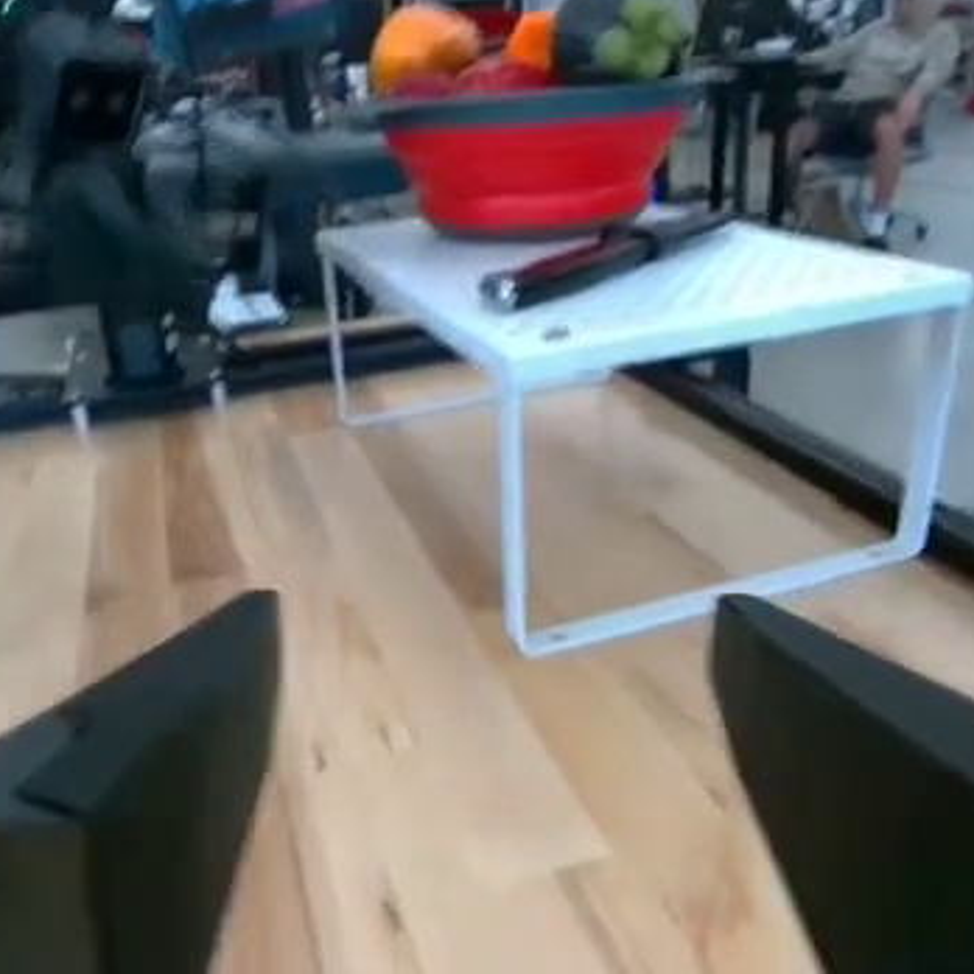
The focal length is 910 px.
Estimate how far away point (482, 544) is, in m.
0.482
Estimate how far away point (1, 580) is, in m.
0.488
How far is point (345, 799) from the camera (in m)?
0.320
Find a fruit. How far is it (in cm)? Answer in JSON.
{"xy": [426, 46], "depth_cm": 52.0}
